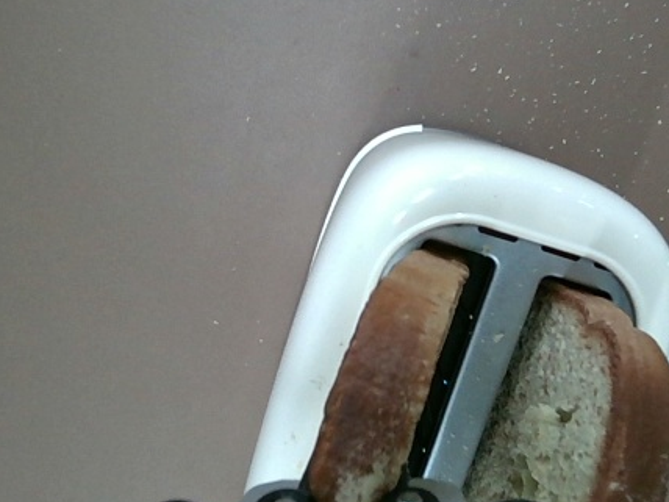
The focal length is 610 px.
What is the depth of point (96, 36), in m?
0.323
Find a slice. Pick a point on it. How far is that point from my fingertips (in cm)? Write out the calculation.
Where the fingertips would meet: pixel (361, 456), depth ≈ 16.4 cm
Slice: pixel (379, 396), depth ≈ 12.7 cm
Forward = object depth − fingertip depth = 12.7 − 16.4 = -3.7 cm
Right of the fingertips ≈ 0.6 cm
Down from the fingertips ≈ -2.7 cm
Total distance = √(forward² + right² + down²) = √((-3.7)² + 0.6² + (-2.7)²) = 4.6 cm
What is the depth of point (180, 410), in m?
0.364
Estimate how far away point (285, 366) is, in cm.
20.8
